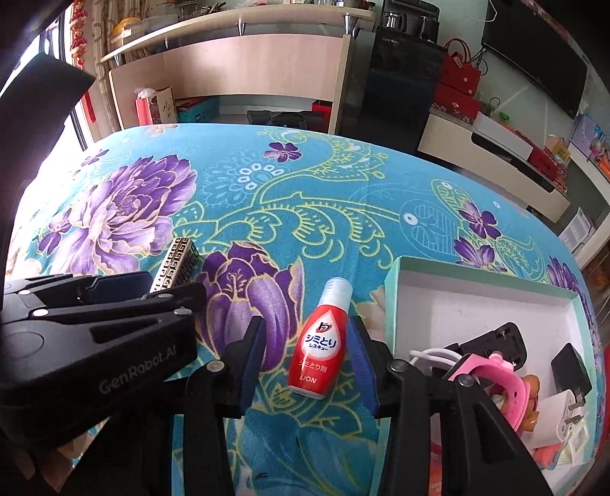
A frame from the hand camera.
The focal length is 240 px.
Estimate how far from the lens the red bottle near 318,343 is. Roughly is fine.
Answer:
4 in.
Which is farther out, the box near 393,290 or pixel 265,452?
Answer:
The box near 393,290.
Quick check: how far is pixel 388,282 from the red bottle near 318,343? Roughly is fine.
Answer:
3 in.
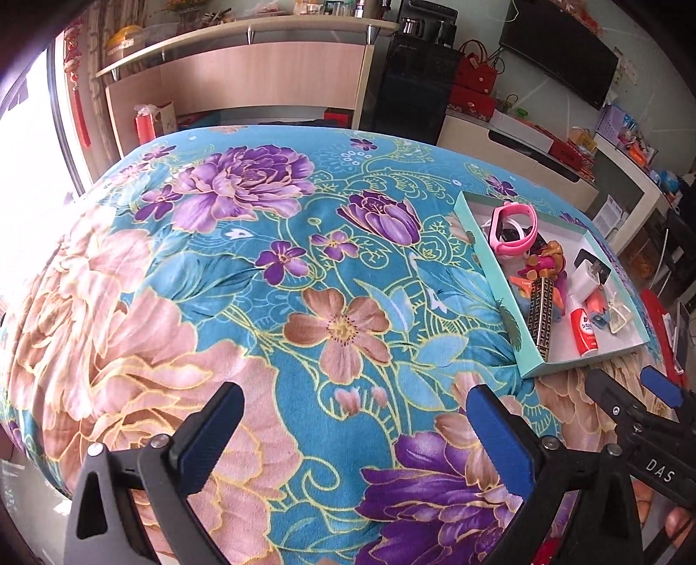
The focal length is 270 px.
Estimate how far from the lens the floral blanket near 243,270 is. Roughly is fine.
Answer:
8 in.
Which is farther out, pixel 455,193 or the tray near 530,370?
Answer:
Pixel 455,193.
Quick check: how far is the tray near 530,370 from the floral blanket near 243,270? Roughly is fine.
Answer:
10 in.
